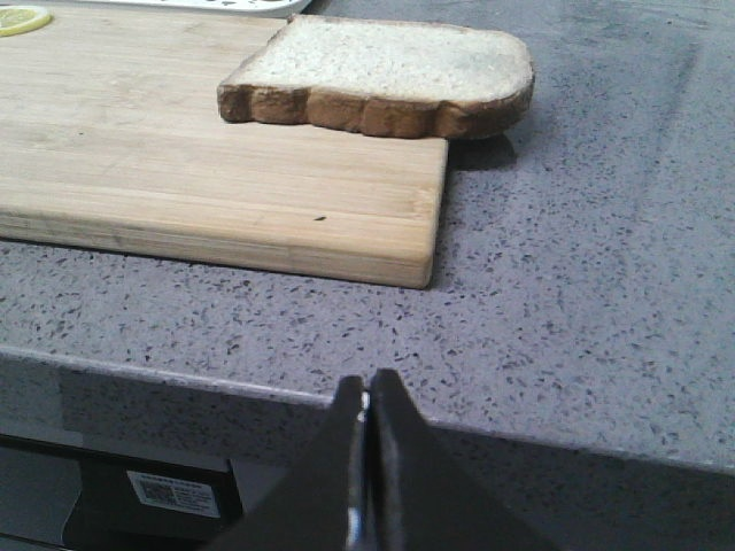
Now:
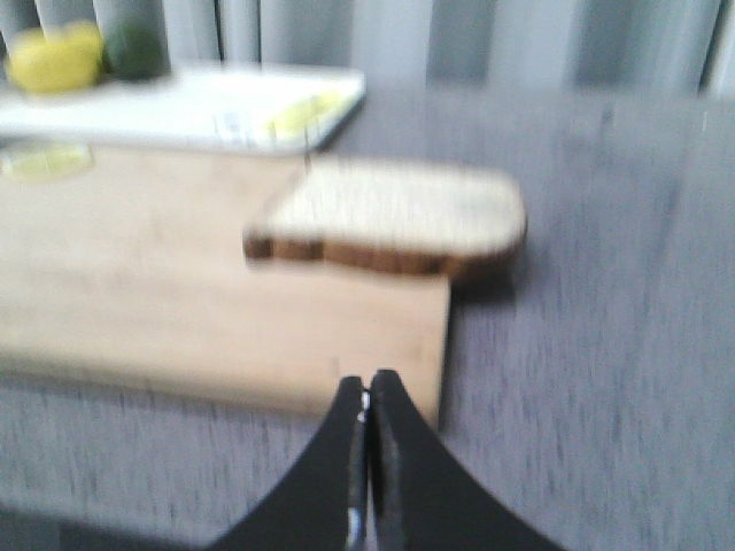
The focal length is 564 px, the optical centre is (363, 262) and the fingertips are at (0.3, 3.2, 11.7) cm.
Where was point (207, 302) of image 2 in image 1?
[179, 159]
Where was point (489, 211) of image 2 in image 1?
[493, 64]
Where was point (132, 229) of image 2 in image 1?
[97, 85]
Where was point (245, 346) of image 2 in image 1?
[221, 201]
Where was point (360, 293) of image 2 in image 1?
[346, 149]
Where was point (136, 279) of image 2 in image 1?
[101, 136]
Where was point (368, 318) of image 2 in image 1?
[355, 174]
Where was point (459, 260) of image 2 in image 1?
[459, 112]
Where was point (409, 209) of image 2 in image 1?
[403, 63]
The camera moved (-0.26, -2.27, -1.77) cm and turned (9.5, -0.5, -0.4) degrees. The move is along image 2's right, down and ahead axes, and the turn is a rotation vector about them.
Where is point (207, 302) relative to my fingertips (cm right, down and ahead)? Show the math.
Same point in image 1: (179, 159)
Lens distortion: small
Corrected for the turn = (179, 159) rotated by (-9.5, 0.5, 0.4) degrees = (188, 253)
Shift in y = 253 − 302 = -49 px
Pixels from centre = 253 − 262 = -9 px
Depth = (focal length × move down − pixels from centre × move ahead) / shift = (564 × (-2.27) − (-9) × (-1.77)) / (-49) = (-1280.28 − 15.93) / (-49) = -1296.21 / (-49) = 26.5 cm
Right of the camera = (x − centre x) × depth / focal length = (207 − 363) × 26.5 / 564 = -7.3 cm
Down from the camera = (y − centre y) × depth / focal length = (302 − 262) × 26.5 / 564 = 1.9 cm
From the fingertips = (right, down, depth) − fingertips = (-7.3, 1.9, 26.5) − (0.3, 3.2, 11.7) = (-7.6, -1.3, 14.8) cm
Between the fingers? no
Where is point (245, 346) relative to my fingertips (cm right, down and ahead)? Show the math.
Same point in image 1: (221, 201)
Lens distortion: small
Corrected for the turn = (221, 201) rotated by (-9.5, 0.5, 0.4) degrees = (227, 294)
Shift in y = 294 − 346 = -52 px
Pixels from centre = 294 − 262 = 32 px
Depth = (focal length × move down − pixels from centre × move ahead) / shift = (564 × (-2.27) − 32 × (-1.77)) / (-52) = (-1280.28 − (-56.64)) / (-52) = -1223.64 / (-52) = 23.5 cm
Right of the camera = (x − centre x) × depth / focal length = (245 − 363) × 23.5 / 564 = -4.9 cm
Down from the camera = (y − centre y) × depth / focal length = (346 − 262) × 23.5 / 564 = 3.5 cm
From the fingertips = (right, down, depth) − fingertips = (-4.9, 3.5, 23.5) − (0.3, 3.2, 11.7) = (-5.2, 0.3, 11.8) cm
Between the fingers? no
